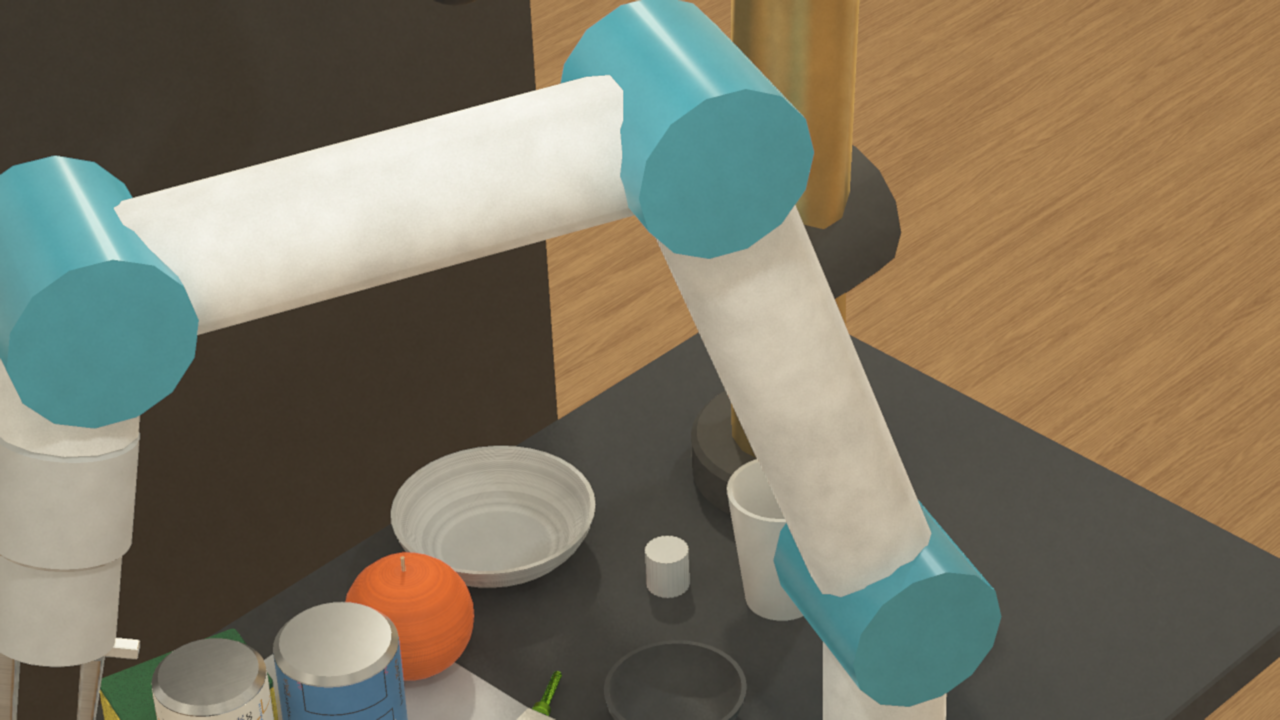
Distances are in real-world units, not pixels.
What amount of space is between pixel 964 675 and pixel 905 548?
3.77 inches

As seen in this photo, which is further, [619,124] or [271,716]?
[271,716]

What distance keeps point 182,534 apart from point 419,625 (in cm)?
46.1

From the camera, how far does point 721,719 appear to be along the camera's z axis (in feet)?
6.22

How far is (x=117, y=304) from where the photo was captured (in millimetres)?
1436

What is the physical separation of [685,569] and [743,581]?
0.04m

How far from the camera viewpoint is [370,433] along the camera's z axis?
2448 millimetres

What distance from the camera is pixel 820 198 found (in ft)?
6.45

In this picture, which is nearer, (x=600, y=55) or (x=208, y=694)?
(x=600, y=55)

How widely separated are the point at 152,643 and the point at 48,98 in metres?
0.48

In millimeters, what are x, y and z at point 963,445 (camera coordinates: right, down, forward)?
(222, 59, 2151)

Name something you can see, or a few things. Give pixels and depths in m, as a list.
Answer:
- bolt (548, 695): 1.947 m
- cap (667, 566): 2.018 m

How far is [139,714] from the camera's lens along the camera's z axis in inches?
75.10

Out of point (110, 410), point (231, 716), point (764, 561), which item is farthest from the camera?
point (764, 561)

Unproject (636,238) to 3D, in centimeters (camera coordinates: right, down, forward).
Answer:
(-0.4, -14.1, 364.2)

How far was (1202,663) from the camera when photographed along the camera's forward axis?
1.96 m

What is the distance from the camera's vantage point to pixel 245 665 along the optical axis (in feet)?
5.93

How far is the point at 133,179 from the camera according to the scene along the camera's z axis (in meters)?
2.16
